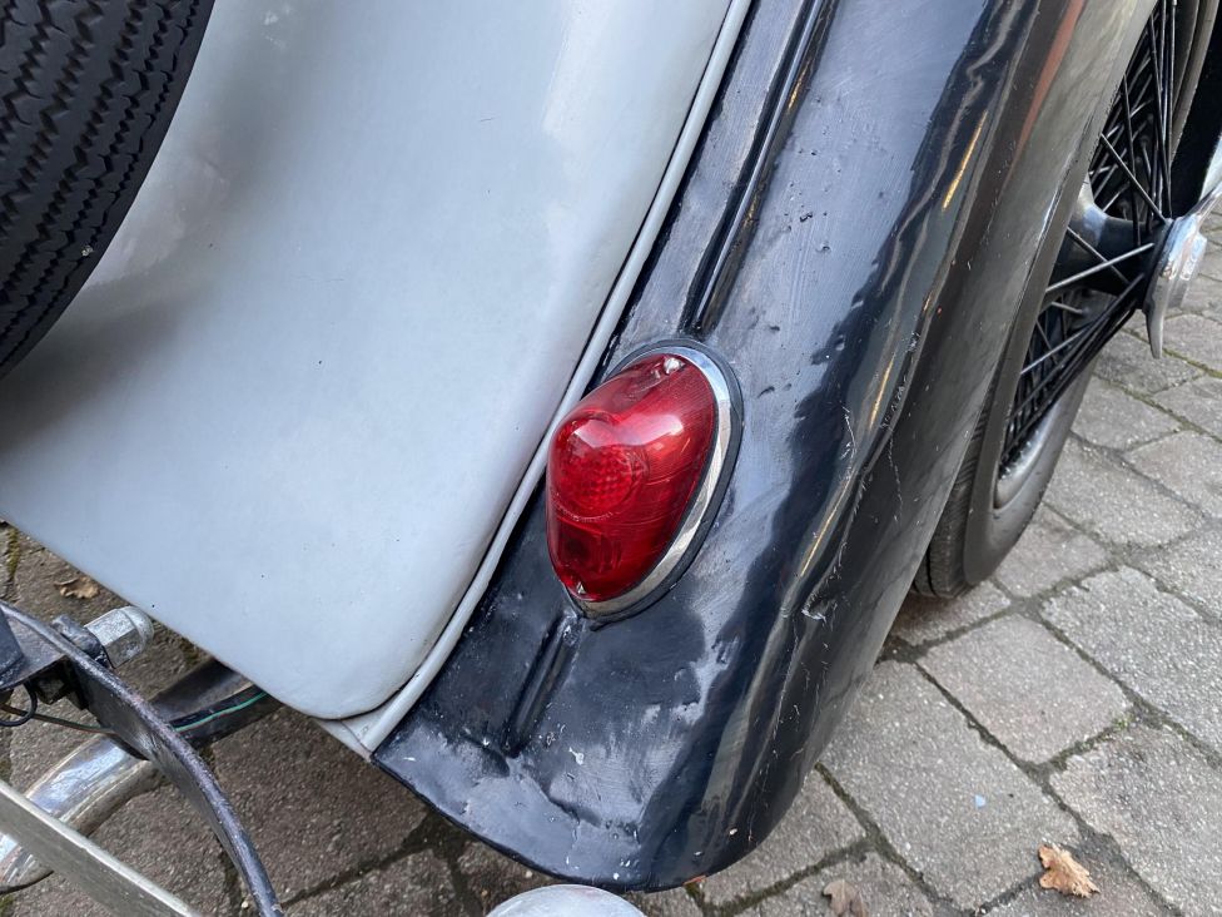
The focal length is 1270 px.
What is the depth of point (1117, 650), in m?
0.966
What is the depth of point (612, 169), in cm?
51.3
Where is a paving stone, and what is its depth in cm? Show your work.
Position in the image: (311, 801)
Edges: (220, 743), (393, 851)
Apparent size = sqrt((393 - 220)^2 + (851 - 743)^2) = 204 px
Actual size: about 12.9 cm
Depth = focal length * actual size / apparent size = 1270 * 12.9 / 204 = 80.3 cm
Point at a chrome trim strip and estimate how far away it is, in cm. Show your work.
Position in the image: (703, 490)
Edges: (640, 608), (715, 362)
Apparent size = sqrt((715 - 640)^2 + (608 - 362)^2) = 257 px
Actual size: about 10.3 cm
Depth = focal length * actual size / apparent size = 1270 * 10.3 / 257 = 50.9 cm
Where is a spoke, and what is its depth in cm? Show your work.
Position in the image: (1132, 155)
Edges: (1122, 80), (1134, 244)
Apparent size = sqrt((1134 - 1122)^2 + (244 - 80)^2) = 164 px
Actual size: about 12.6 cm
Depth = focal length * actual size / apparent size = 1270 * 12.6 / 164 = 97.6 cm
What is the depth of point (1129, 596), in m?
1.020
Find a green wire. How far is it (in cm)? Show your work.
Position in the image: (223, 712)
Edges: (175, 729), (266, 694)
Apparent size = sqrt((266 - 175)^2 + (729 - 694)^2) = 97 px
Actual size: about 4.8 cm
Depth = focal length * actual size / apparent size = 1270 * 4.8 / 97 = 62.8 cm
